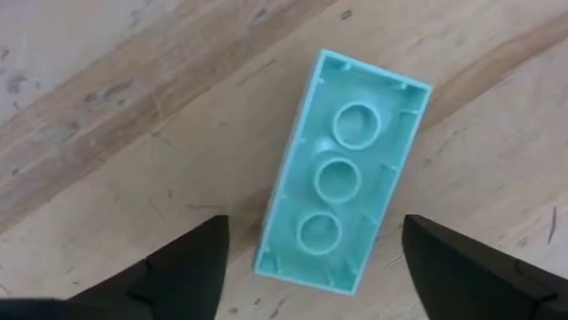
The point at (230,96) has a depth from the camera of 4.0 in.
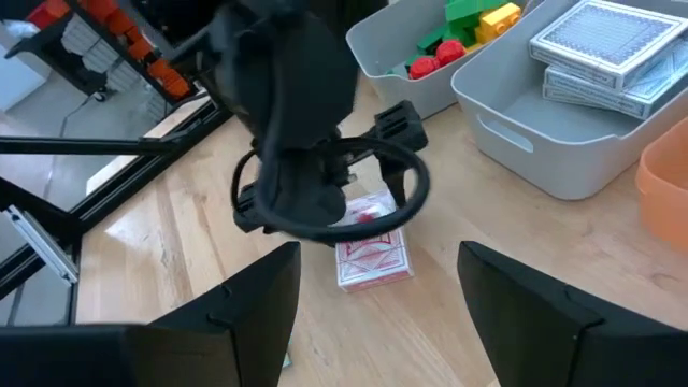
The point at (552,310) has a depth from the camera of 2.5 in.
